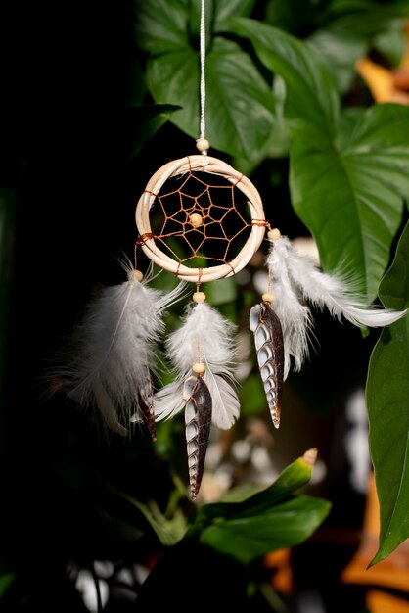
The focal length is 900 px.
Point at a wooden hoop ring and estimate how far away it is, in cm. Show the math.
Position in the image: (211, 169)
Opposite edges: (148, 182), (252, 254)
Apparent size = √((252 − 148)² + (254 − 182)²) = 126 px
Real size ≈ 6.5 cm
Depth = focal length × real size / apparent size = 900 × 6.5 / 126 = 46.4 cm
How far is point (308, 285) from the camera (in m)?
0.47
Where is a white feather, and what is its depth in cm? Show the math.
Position in the image: (117, 349)
Opposite edges: (100, 413), (133, 270)
Apparent size = √((133 − 100)² + (413 − 270)²) = 147 px
Real size ≈ 7.5 cm
Depth = focal length × real size / apparent size = 900 × 7.5 / 147 = 45.9 cm
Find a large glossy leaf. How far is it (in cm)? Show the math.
Position in the image: (264, 518)
Opposite edges: (202, 542), (325, 500)
Apparent size = √((325 − 202)² + (542 − 500)²) = 130 px
Real size ≈ 8.1 cm
Depth = focal length × real size / apparent size = 900 × 8.1 / 130 = 56.1 cm
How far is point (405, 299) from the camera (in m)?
0.48
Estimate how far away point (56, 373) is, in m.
0.47
